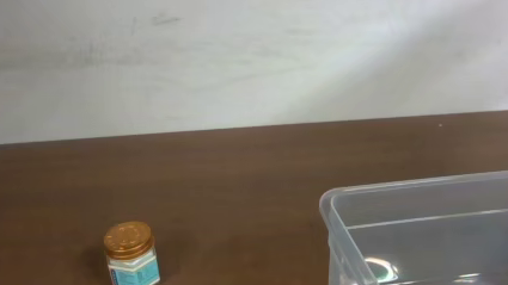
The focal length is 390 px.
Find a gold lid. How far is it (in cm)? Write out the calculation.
Pixel: (128, 240)
Edge pixels: (106, 246), (151, 235)
Apparent size = sqrt((151 - 106)^2 + (246 - 235)^2) = 46 px
True size ≈ 3.6 cm
Distance = focal length * true size / apparent size = 390 * 3.6 / 46 = 30.5 cm
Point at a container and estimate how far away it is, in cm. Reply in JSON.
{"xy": [465, 234], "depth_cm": 30.1}
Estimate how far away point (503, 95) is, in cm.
64.7
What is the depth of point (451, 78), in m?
0.624
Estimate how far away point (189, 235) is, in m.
0.393
